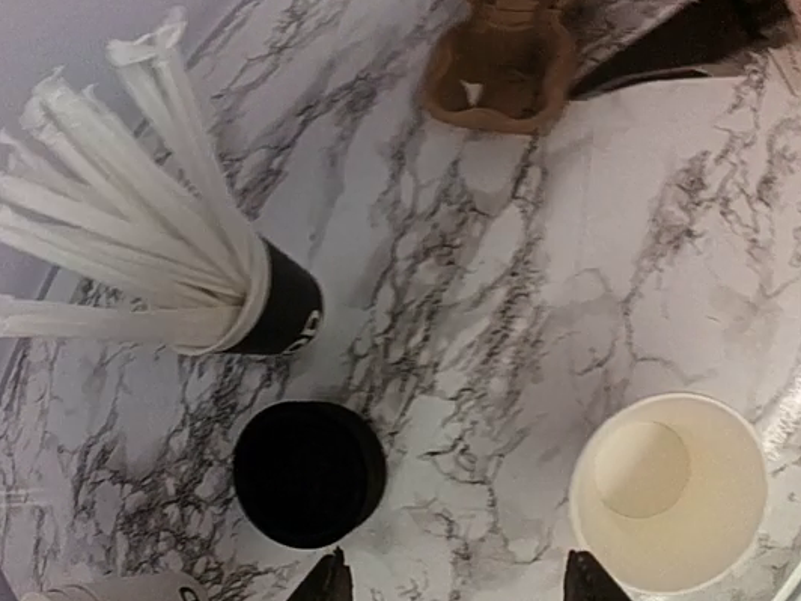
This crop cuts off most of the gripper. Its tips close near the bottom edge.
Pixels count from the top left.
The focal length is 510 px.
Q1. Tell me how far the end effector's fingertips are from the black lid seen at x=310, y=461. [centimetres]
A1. about 23.1 cm

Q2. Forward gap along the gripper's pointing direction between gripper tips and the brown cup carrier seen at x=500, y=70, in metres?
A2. about 0.346 m

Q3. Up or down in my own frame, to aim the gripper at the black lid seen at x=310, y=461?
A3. down

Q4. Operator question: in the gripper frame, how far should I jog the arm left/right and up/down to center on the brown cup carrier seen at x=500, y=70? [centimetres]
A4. right 3.6 cm, up 10.8 cm

